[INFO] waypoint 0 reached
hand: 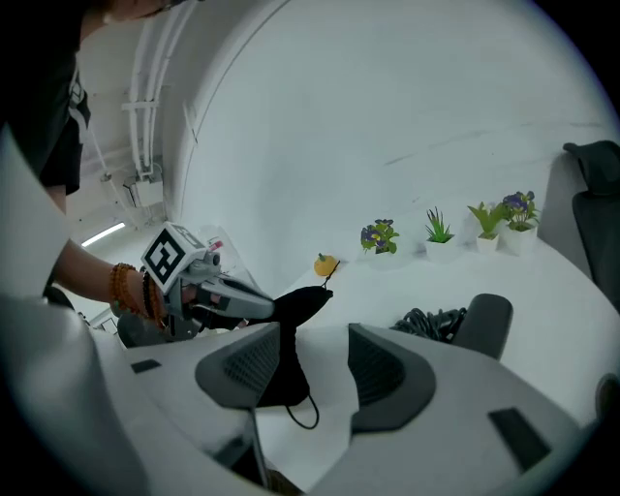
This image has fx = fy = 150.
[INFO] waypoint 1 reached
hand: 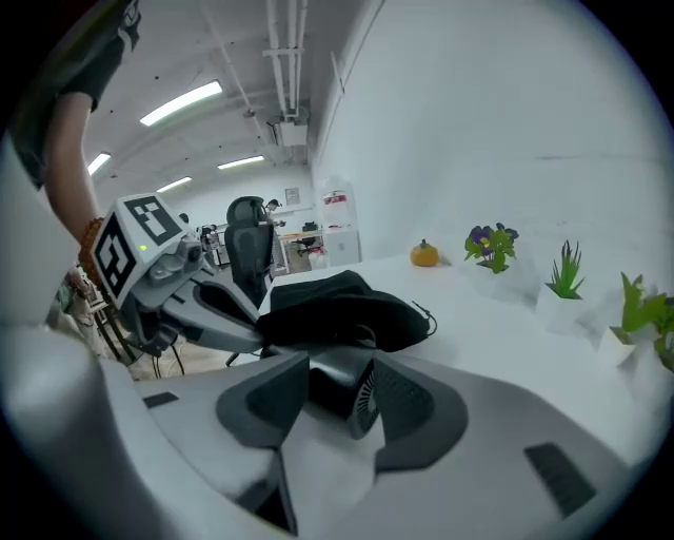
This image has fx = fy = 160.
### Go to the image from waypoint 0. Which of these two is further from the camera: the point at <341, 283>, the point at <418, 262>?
point at <341, 283>

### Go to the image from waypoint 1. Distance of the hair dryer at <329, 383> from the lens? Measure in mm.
100

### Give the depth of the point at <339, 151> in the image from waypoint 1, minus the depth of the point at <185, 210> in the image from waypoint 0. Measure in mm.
-472

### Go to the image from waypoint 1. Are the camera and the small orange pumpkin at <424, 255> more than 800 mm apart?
No

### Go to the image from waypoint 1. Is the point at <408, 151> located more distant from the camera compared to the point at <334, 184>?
No

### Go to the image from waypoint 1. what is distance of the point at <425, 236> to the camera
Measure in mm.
590

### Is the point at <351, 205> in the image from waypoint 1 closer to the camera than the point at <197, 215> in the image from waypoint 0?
Yes

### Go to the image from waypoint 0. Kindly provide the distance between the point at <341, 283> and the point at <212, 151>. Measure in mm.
1306

